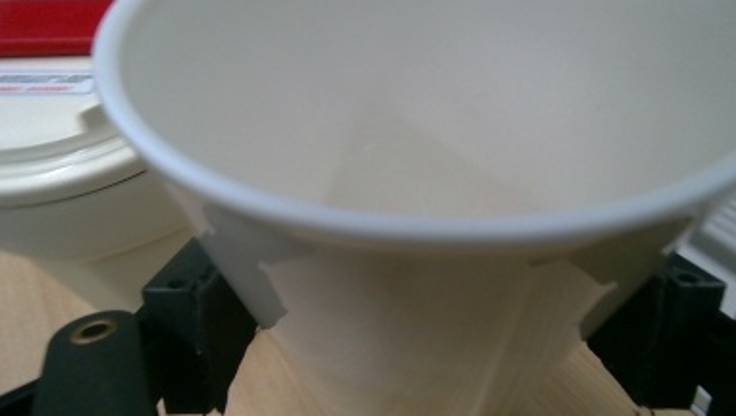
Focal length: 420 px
From the camera, how far is the spot at (12, 345) (inches)? Leave out the unit.
8.4

what is distance of the spot at (8, 309) to the camera
Answer in inches. Leave out the unit.
8.9

between the spot at (719, 214) and the spot at (594, 386) which is further from camera
spot at (719, 214)

Depth to the spot at (525, 407), please. Answer in inches. Leave out the unit.
7.6

Estimate the distance between the camera and the spot at (8, 324). Answer in inches. Leave out the unit.
8.7

